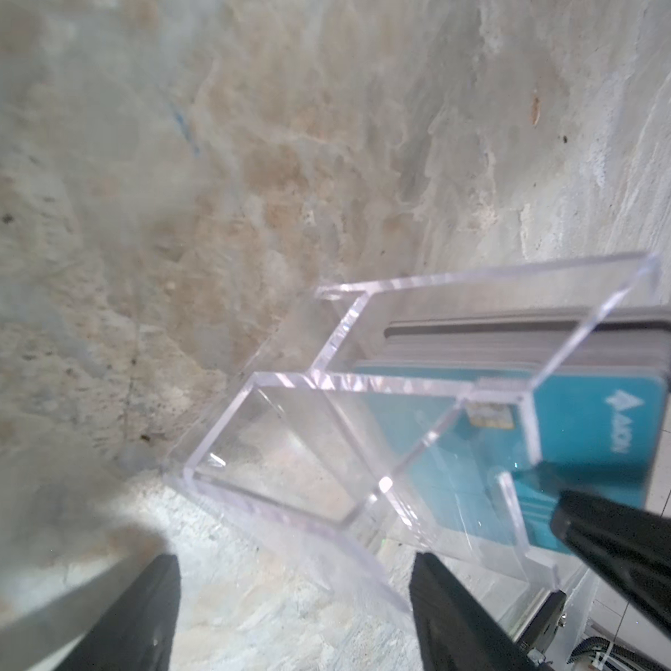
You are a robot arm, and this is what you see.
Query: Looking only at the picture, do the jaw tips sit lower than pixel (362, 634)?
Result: No.
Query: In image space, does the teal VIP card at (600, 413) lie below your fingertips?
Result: No.
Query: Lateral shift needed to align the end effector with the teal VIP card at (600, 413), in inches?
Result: My estimate is 2.4in right.
